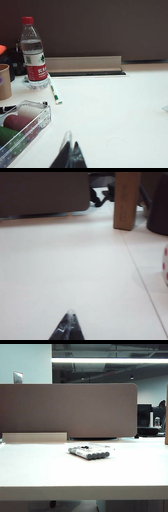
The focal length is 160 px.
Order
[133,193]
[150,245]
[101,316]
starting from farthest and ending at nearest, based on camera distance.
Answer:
1. [133,193]
2. [150,245]
3. [101,316]

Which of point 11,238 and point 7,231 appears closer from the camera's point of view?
point 11,238

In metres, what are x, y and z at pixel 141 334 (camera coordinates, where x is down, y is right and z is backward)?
(0.111, 0.081, -0.226)

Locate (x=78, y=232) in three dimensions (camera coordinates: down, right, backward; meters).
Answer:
(-0.084, -0.019, -0.567)

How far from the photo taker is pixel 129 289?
304mm

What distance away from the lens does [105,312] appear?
262 mm

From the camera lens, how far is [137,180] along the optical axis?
0.47m

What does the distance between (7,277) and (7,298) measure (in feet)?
0.23

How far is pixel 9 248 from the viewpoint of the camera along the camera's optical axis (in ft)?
1.63

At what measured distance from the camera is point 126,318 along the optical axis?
251 millimetres

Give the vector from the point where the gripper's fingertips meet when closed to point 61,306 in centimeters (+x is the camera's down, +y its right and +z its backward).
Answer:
(5.2, -3.1, -18.4)

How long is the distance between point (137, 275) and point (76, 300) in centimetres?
14.1

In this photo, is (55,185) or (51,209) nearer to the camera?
(55,185)

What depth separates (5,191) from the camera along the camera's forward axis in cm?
67.1

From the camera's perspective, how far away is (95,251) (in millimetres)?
438

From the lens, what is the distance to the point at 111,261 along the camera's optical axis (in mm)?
390

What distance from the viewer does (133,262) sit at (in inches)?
14.90

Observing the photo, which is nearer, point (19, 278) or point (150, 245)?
point (19, 278)

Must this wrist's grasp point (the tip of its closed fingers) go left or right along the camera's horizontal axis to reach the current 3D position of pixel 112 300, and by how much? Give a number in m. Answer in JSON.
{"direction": "right", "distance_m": 0.058}

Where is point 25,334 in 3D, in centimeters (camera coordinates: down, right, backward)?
(11.7, -8.8, -23.9)

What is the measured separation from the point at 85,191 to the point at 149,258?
421mm

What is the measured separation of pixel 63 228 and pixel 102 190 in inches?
27.38

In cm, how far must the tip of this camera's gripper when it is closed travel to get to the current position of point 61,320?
17.4

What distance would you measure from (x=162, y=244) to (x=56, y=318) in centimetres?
34.6

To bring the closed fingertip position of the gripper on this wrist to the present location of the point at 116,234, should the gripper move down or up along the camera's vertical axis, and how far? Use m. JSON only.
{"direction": "up", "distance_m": 0.110}

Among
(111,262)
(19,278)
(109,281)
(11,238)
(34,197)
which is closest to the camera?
(109,281)

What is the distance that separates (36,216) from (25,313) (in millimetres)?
589
